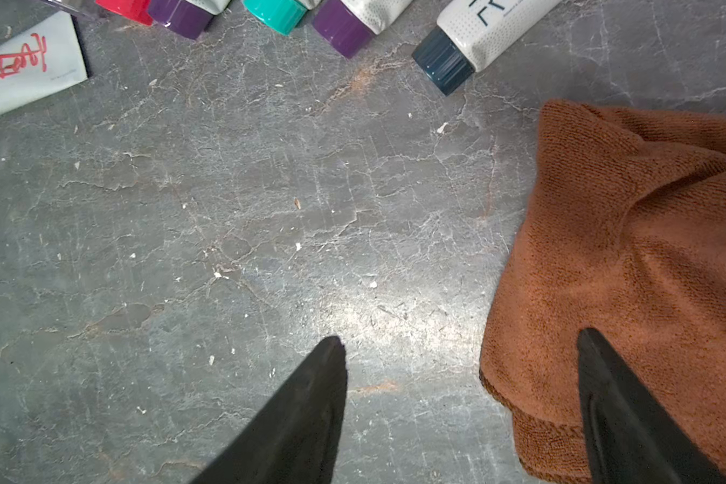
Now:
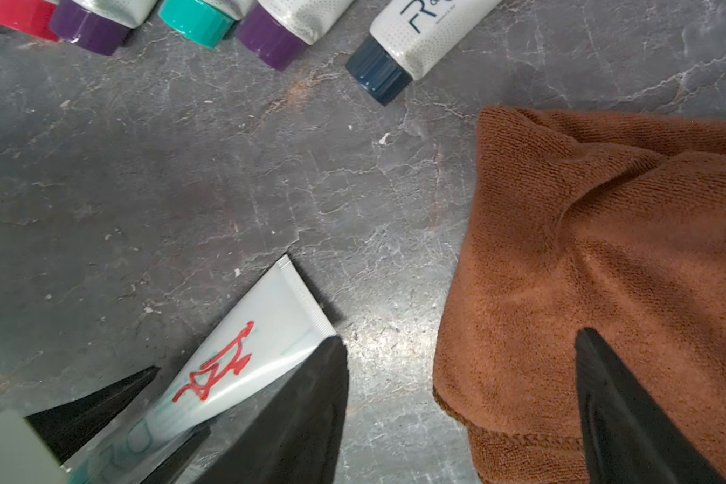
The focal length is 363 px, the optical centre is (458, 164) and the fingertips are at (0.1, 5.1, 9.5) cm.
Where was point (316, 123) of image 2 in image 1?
[377, 110]
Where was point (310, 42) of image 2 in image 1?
[377, 32]
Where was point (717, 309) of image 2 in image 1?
out of view
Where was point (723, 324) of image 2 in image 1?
out of view
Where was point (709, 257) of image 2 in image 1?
out of view
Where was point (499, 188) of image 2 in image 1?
[561, 182]
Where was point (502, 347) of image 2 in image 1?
[555, 338]
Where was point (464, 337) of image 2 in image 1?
[516, 325]
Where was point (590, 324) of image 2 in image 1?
[645, 324]
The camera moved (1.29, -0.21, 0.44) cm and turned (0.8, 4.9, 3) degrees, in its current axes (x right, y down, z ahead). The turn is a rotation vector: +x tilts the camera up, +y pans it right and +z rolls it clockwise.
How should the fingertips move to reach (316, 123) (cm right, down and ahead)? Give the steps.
In image 1: (377, 110)
Lens distortion: small
Without the rotation = (377, 110) rotated by (-0.8, -4.9, -3) degrees = (341, 119)
Parallax in x = 341 - 316 = 25 px
Pixels from centre = 341 - 458 = -117 px
Depth = (focal length * move right - pixels from centre * move ahead) / parallax = (363 * 1.29 - (-117) * 0.44) / 25 = (468.27 - (-51.48)) / 25 = 519.75 / 25 = 20.8 cm
Right of the camera: about -8.2 cm
Down from the camera: about -2.2 cm
From the fingertips = (right, down, depth) - fingertips = (-8.2, -2.2, 20.8) - (0.1, 5.1, 9.5) = (-8.3, -7.3, 11.3) cm
Between the fingers? no
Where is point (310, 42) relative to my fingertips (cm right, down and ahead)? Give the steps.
In image 1: (377, 32)
Lens distortion: small
Without the rotation = (377, 32) rotated by (-0.8, -4.9, -3) degrees = (337, 40)
Parallax in x = 337 - 310 = 27 px
Pixels from centre = 337 - 458 = -121 px
Depth = (focal length * move right - pixels from centre * move ahead) / parallax = (363 * 1.29 - (-121) * 0.44) / 27 = (468.27 - (-53.24)) / 27 = 521.51 / 27 = 19.3 cm
Right of the camera: about -7.9 cm
Down from the camera: about -6.0 cm
From the fingertips = (right, down, depth) - fingertips = (-7.9, -6.0, 19.3) - (0.1, 5.1, 9.5) = (-8.0, -11.1, 9.8) cm
Between the fingers? no
